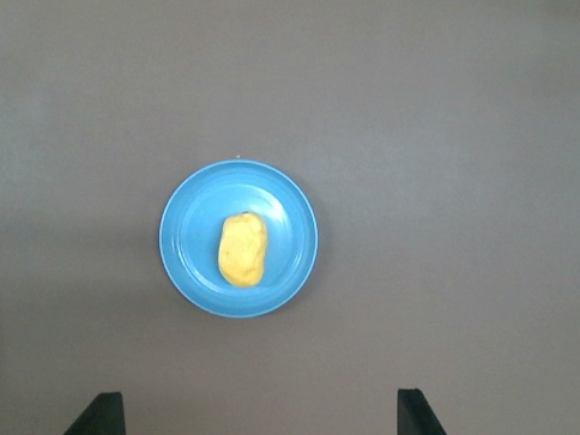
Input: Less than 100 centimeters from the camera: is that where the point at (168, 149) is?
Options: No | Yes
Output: Yes
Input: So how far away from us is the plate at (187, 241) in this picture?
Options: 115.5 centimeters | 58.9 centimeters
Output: 58.9 centimeters
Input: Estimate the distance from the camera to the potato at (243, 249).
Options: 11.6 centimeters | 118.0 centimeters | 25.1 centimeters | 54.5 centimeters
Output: 54.5 centimeters
